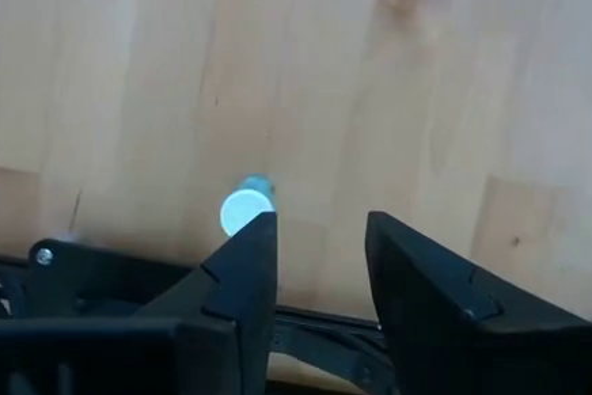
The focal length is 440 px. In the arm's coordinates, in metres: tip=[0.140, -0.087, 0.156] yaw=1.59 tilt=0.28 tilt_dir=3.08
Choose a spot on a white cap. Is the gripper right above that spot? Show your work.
White cap: at (246, 202)
Where the gripper would land: (290, 170)
Error right in the image ≈ -0.024 m
Error up in the image ≈ -0.011 m
Image right, in the arm's axes = (cos(yaw), sin(yaw)) = (cos(1.59), sin(1.59)) = (-0.019, 1.000)
Image up, in the arm's axes = (-sin(yaw), cos(yaw)) = (-1.000, -0.019)
Move = error right * image right + error up * image up = -0.024 * (-0.019, 1.000) + (-0.011) * (-1.000, -0.019) = (0.011, -0.024) m
Target = tip + move = (0.140, -0.087) + (0.011, -0.024) = (0.151, -0.111) m
Length of the move = sqrt(0.011^2 + (-0.024)^2) = 0.026 m
Lined up (within 0.02 m)? 0.026 >= 0.02, so no
